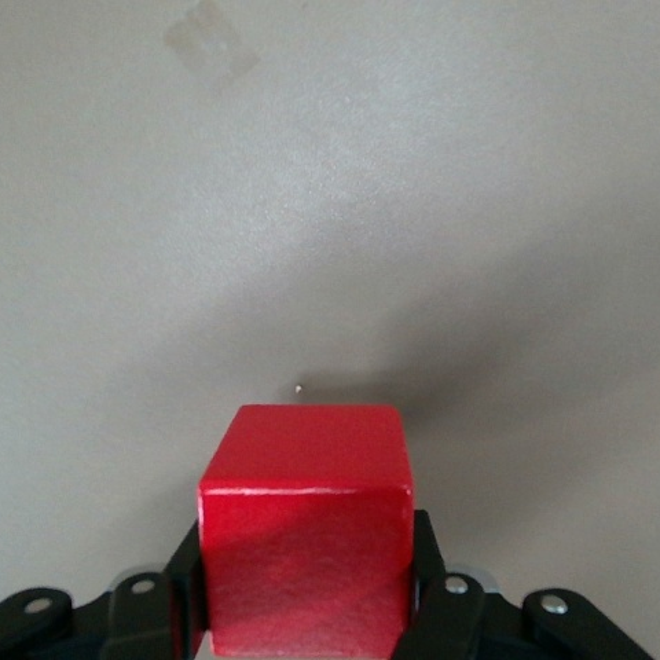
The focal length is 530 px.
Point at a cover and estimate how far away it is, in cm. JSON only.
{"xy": [212, 36], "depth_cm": 19.0}
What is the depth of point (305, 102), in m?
0.194
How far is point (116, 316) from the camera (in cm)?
20.7
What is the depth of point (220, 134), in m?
0.196
